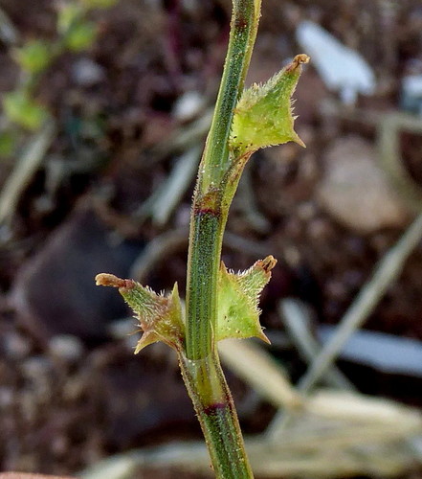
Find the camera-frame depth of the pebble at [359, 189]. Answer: Approx. 130 millimetres
